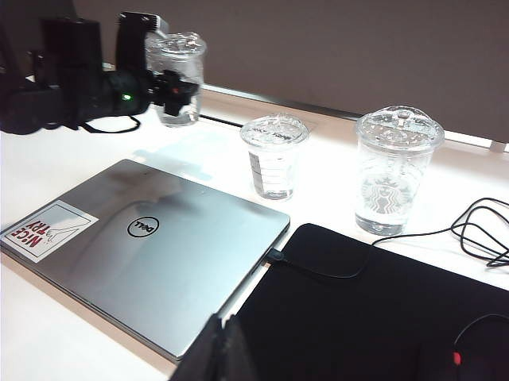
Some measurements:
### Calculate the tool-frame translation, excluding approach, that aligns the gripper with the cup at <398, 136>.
right by 155 millimeters, down by 76 millimeters

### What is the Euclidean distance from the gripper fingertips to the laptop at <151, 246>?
about 372 millimeters

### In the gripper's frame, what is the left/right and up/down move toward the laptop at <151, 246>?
left by 129 millimeters, down by 211 millimeters

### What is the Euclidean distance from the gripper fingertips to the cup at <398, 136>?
about 354 millimeters

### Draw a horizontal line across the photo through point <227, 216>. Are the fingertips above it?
no

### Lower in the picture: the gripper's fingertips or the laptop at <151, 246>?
the gripper's fingertips

